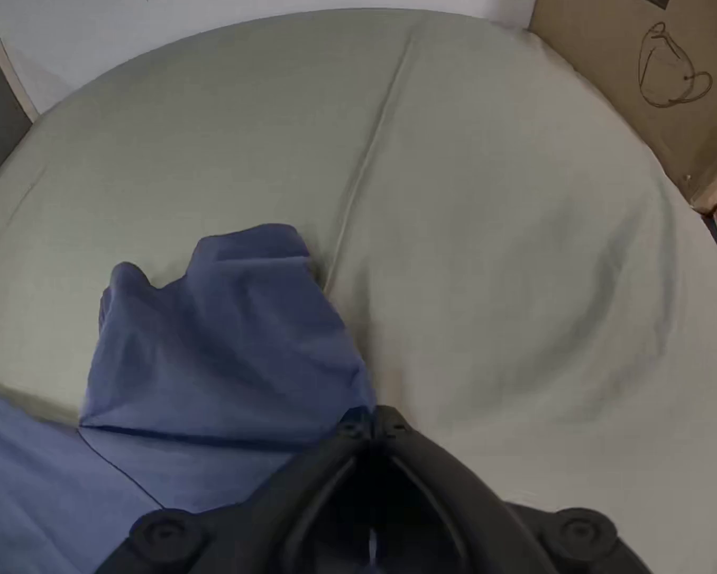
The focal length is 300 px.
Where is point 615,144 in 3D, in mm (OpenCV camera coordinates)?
(278, -156, 222)

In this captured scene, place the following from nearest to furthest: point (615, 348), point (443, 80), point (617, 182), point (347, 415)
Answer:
point (347, 415) → point (615, 348) → point (617, 182) → point (443, 80)

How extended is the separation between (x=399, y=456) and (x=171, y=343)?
0.337ft

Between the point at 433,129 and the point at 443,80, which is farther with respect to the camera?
the point at 443,80

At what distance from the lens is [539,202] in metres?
0.17

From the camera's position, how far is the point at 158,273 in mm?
158

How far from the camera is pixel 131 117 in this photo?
10.67 inches

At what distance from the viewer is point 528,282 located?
147 mm

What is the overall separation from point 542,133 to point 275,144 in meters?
0.23

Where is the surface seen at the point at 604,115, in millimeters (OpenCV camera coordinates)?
(311, -220, 255)

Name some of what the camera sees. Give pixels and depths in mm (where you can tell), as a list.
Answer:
- cardboard box (686, 46)
- sleeve (225, 336): 119 mm

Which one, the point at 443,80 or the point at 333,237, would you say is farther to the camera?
the point at 443,80

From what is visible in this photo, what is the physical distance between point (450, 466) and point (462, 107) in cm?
27.3

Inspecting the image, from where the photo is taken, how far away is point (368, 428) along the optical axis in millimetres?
92

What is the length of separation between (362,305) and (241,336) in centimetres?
5.8

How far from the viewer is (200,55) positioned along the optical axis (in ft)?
1.16

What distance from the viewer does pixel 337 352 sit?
11.8 cm

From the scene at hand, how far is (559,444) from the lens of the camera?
10.8 cm
